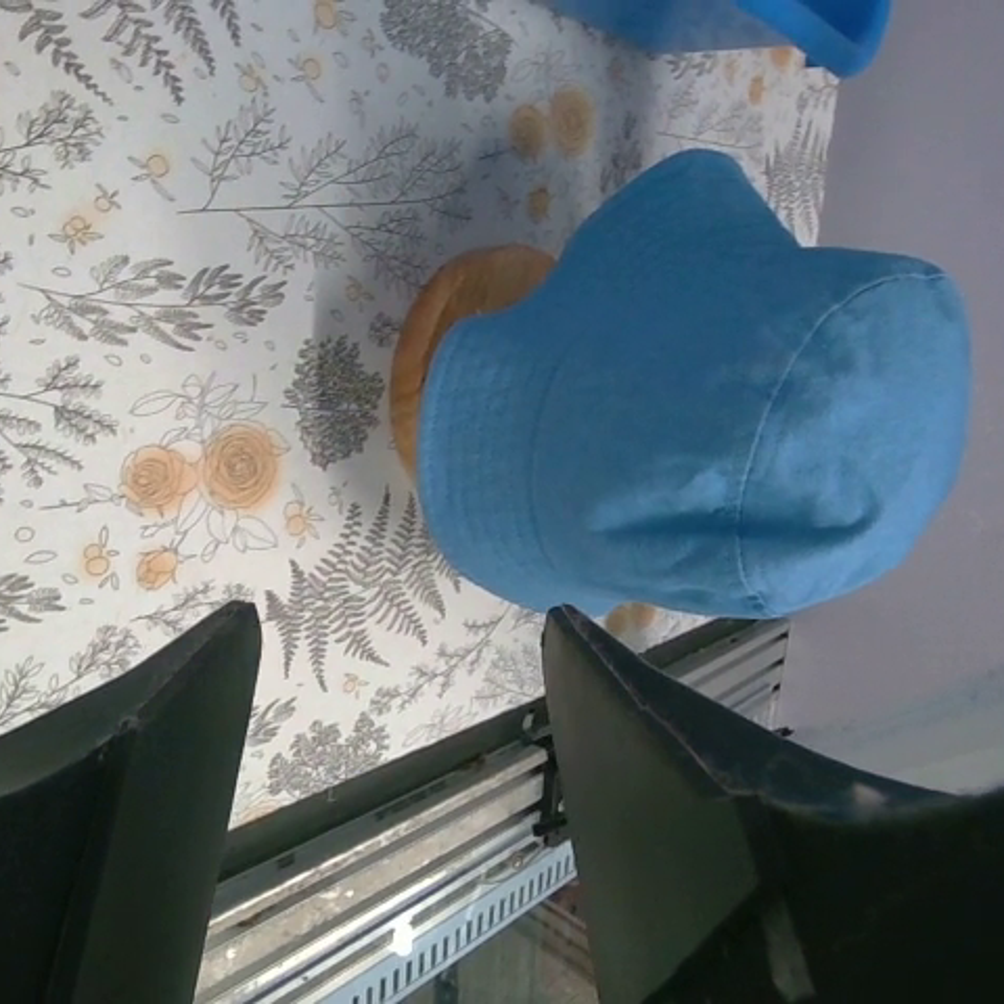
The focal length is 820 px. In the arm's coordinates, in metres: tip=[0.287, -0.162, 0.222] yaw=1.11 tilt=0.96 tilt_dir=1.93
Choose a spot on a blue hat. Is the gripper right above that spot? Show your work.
Blue hat: at (712, 423)
Spot straight below the gripper: (4, 467)
Gap right in the picture ≈ 0.172 m
Gap up in the picture ≈ 0.018 m
Picture right, in the arm's axes = (cos(yaw), sin(yaw)) = (cos(1.11), sin(1.11)) = (0.445, 0.896)
Picture up, in the arm's axes = (-sin(yaw), cos(yaw)) = (-0.896, 0.445)
Move = gap right × picture right + gap up × picture up = 0.172 × (0.445, 0.896) + 0.018 × (-0.896, 0.445) = (0.060, 0.162) m
Goal = tip + move = (0.287, -0.162) + (0.060, 0.162) = (0.347, 0.000) m
Distance to move = √(0.060² + 0.162²) = 0.173 m
Lined up (within 0.02 m)? 0.173 ≥ 0.02, so no
